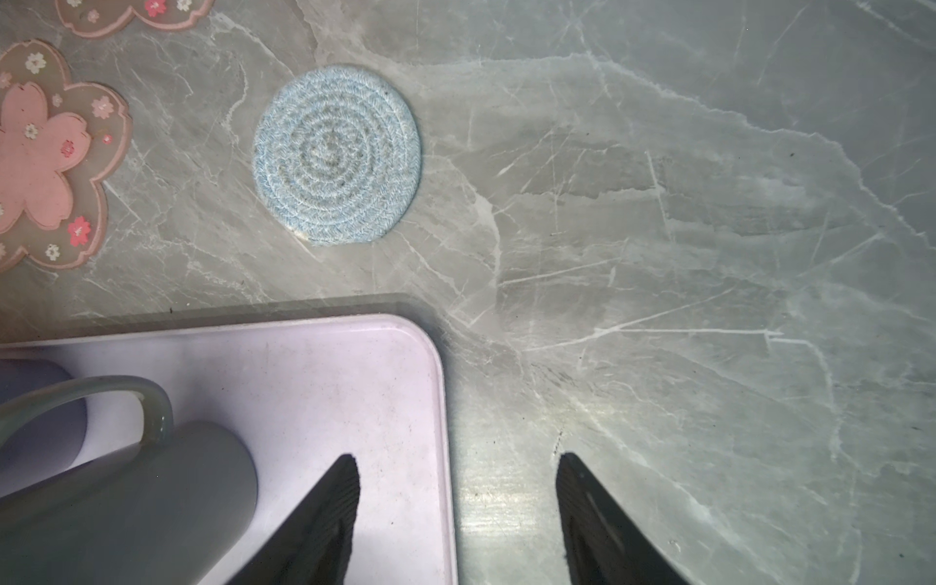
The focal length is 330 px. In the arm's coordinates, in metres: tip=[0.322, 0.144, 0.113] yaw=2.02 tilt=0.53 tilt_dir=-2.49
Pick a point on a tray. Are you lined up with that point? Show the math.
Tray: at (320, 388)
Spot straight below the gripper: (474, 384)
Gap right in the image: about -0.093 m
Gap up in the image: about -0.003 m
Image right, in the arm's axes = (cos(yaw), sin(yaw)) = (cos(2.02), sin(2.02)) = (-0.434, 0.901)
Image up, in the arm's axes = (-sin(yaw), cos(yaw)) = (-0.901, -0.434)
Move = gap right * image right + gap up * image up = -0.093 * (-0.434, 0.901) + (-0.003) * (-0.901, -0.434) = (0.043, -0.082) m
Target = tip + move = (0.322, 0.144) + (0.043, -0.082) = (0.365, 0.062) m
Distance to move = sqrt(0.043^2 + (-0.082)^2) = 0.093 m
Lined up (within 0.02 m)? 0.093 >= 0.02, so no
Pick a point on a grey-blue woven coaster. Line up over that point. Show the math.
Grey-blue woven coaster: at (336, 143)
Spot straight below the gripper: (474, 384)
Gap right in the image: about -0.082 m
Gap up in the image: about 0.137 m
Image right, in the arm's axes = (cos(yaw), sin(yaw)) = (cos(2.02), sin(2.02)) = (-0.434, 0.901)
Image up, in the arm's axes = (-sin(yaw), cos(yaw)) = (-0.901, -0.434)
Move = gap right * image right + gap up * image up = -0.082 * (-0.434, 0.901) + 0.137 * (-0.901, -0.434) = (-0.088, -0.133) m
Target = tip + move = (0.322, 0.144) + (-0.088, -0.133) = (0.234, 0.011) m
Distance to move = sqrt((-0.088)^2 + (-0.133)^2) = 0.159 m
Lined up to begin with (within 0.02 m)? 0.159 >= 0.02, so no
